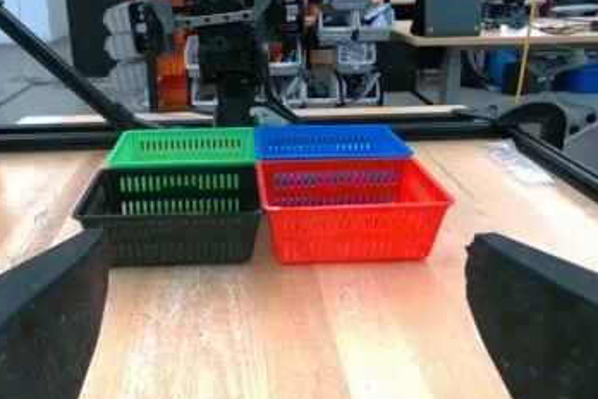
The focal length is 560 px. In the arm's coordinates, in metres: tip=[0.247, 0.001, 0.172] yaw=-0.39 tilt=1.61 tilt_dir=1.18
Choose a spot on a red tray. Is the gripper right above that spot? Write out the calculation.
Red tray: pixel (354, 210)
Going straight down, the gripper lands: below the picture
Offset right in the picture ≈ 0.081 m
Offset up in the picture ≈ 0.297 m
Picture right, in the arm's axes = (cos(yaw), sin(yaw)) = (cos(-0.39), sin(-0.39)) = (0.925, -0.380)
Picture up, in the arm's axes = (-sin(yaw), cos(yaw)) = (0.380, 0.925)
Move = offset right · picture right + offset up · picture up = 0.081 · (0.925, -0.380) + 0.297 · (0.380, 0.925) = (0.188, 0.244) m
Target = tip + move = (0.247, 0.001) + (0.188, 0.244) = (0.435, 0.245) m
Length of the move = √(0.188² + 0.244²) = 0.308 m
Lined up (within 0.02 m)? 0.308 ≥ 0.02, so no
